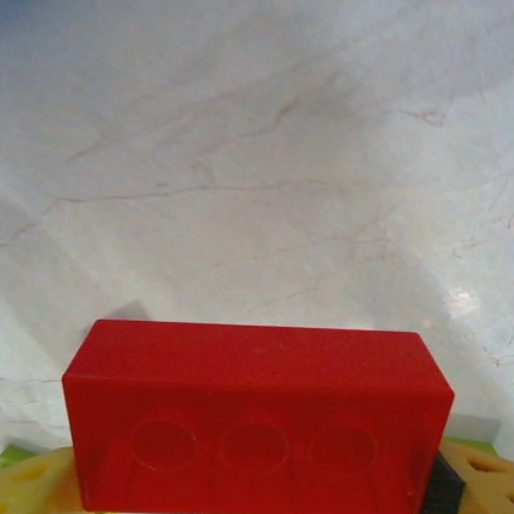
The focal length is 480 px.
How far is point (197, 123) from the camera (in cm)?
17.5
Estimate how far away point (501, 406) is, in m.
0.202
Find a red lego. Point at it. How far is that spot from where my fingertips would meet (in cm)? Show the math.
Where the fingertips would meet: pixel (255, 473), depth ≈ 9.3 cm
Red lego: pixel (198, 418), depth ≈ 8.2 cm
Forward = object depth - fingertip depth = 8.2 - 9.3 = -1.1 cm
Right of the fingertips ≈ -1.0 cm
Down from the fingertips ≈ -1.4 cm
Distance = √(forward² + right² + down²) = √((-1.1)² + (-1.0)² + (-1.4)²) = 2.0 cm
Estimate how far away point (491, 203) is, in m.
0.175
